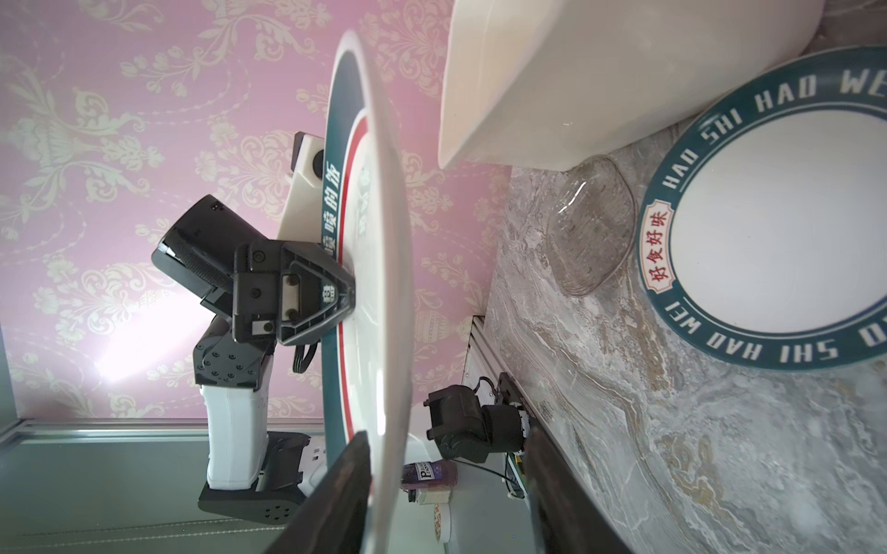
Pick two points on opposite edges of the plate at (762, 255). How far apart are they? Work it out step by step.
True size ≈ 17.9 cm
Edges: (762, 75), (762, 367)
Size in the image = 367 − 75 = 292 px
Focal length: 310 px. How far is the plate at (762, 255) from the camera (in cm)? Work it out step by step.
Distance from the camera = focal length × true size / size in the image = 310 × 17.9 / 292 = 19.0 cm
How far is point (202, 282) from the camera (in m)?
0.265
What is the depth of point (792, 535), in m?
0.185
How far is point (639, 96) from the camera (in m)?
0.236
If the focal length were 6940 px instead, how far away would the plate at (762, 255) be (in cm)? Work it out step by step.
Distance from the camera = focal length × true size / size in the image = 6940 × 17.9 / 292 = 425.4 cm
